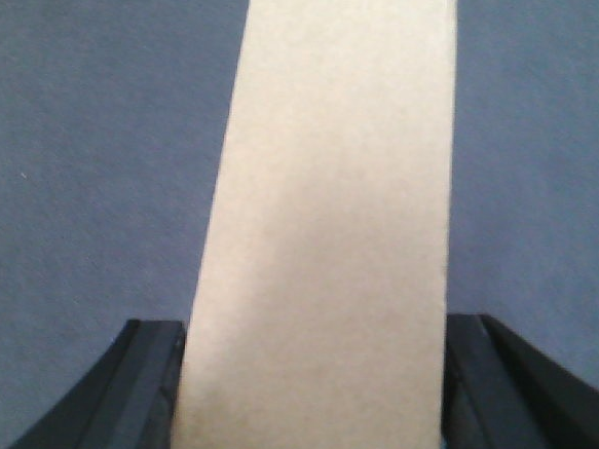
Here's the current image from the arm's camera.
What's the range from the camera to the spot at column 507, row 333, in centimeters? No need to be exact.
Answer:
10 cm.
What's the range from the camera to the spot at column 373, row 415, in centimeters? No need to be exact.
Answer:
9 cm.
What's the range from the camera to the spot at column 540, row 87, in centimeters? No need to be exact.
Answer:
42 cm.
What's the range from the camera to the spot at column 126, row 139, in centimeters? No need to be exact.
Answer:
36 cm.
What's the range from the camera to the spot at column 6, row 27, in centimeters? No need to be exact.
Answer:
37 cm.
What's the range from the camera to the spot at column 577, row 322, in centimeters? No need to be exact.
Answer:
37 cm.
